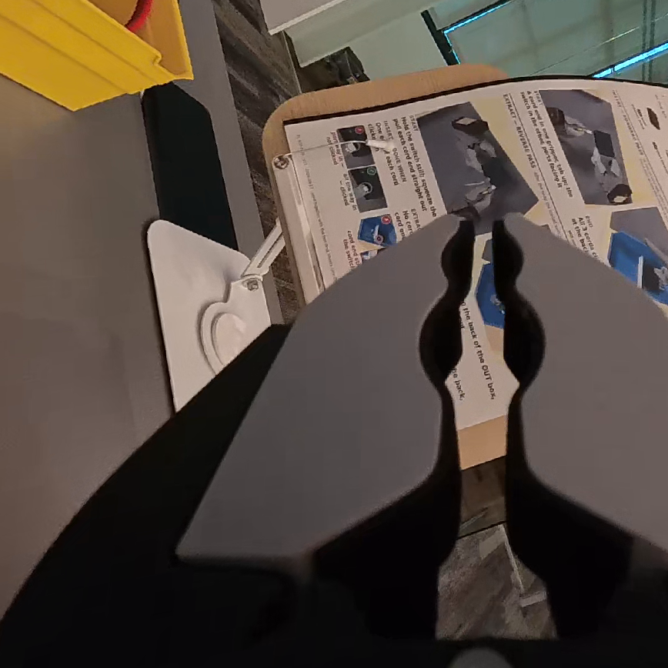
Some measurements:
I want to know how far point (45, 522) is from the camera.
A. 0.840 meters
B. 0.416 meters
B.
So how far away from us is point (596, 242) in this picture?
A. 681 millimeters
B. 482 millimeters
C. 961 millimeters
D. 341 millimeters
B.
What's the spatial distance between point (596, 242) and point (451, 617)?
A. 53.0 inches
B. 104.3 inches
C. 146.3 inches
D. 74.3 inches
B.
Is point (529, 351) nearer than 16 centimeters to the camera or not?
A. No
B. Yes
B.
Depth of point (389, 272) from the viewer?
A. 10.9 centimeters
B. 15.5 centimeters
A.
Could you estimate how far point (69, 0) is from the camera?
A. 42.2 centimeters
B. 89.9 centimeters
A.
